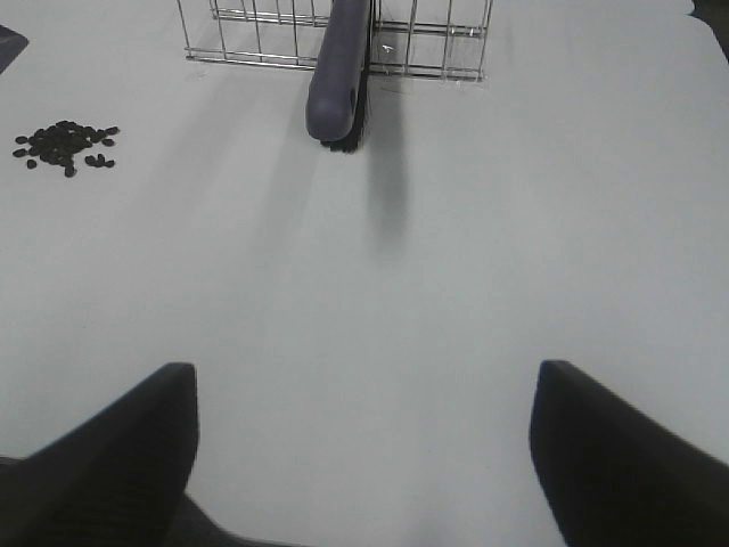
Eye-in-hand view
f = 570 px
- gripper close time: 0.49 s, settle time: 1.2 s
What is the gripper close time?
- 0.49 s
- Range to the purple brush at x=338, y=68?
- approx. 34.7 cm
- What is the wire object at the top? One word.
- rack
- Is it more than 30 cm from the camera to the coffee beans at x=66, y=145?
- yes
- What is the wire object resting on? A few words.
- a white tabletop
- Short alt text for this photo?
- Gripper above a mostly empty white table
